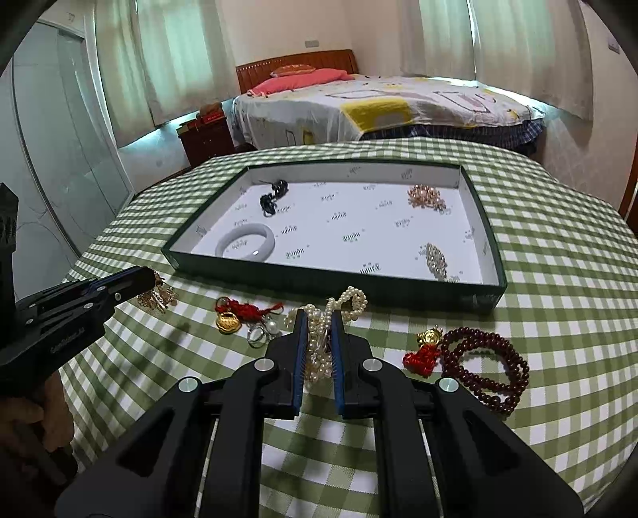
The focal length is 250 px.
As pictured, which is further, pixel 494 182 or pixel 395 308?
pixel 494 182

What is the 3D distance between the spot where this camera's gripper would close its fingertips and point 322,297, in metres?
0.069

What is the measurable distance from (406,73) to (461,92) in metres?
1.125

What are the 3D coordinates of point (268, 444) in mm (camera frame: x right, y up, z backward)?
(-32, -117, -118)

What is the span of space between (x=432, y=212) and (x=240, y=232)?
22.4cm

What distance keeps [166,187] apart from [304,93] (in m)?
0.957

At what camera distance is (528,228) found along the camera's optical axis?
0.214 meters

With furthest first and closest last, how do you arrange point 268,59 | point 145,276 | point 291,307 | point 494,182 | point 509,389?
point 268,59
point 494,182
point 291,307
point 145,276
point 509,389

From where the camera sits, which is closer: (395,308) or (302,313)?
(302,313)

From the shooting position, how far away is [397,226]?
9.81 inches

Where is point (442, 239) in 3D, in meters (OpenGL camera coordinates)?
(0.123, 0.018, -0.224)

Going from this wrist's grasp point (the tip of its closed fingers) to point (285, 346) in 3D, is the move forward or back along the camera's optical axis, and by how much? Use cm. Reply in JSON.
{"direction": "back", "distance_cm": 3.7}

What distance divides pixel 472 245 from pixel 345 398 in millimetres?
211

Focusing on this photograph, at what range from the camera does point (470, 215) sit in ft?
0.761

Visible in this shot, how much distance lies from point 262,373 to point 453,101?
1.055 metres

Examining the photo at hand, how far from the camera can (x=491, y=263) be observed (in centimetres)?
16.5

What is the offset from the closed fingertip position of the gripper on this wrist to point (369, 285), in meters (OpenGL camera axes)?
(0.034, 0.017, -0.039)

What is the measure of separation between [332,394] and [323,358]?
0.048 meters

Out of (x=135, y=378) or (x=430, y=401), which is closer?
(x=430, y=401)

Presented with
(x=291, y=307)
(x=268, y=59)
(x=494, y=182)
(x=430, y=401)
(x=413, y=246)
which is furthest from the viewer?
(x=268, y=59)

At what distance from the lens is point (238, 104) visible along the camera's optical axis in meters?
1.781

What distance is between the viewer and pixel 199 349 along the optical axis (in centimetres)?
17.7

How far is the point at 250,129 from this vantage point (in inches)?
60.95

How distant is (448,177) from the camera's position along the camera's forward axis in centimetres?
28.4

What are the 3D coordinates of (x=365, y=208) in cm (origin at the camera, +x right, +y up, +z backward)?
(5.5, 5.7, -28.2)

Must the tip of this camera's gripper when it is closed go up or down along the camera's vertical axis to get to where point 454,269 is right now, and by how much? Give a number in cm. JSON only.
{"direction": "up", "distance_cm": 2.5}

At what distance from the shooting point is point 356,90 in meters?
0.815
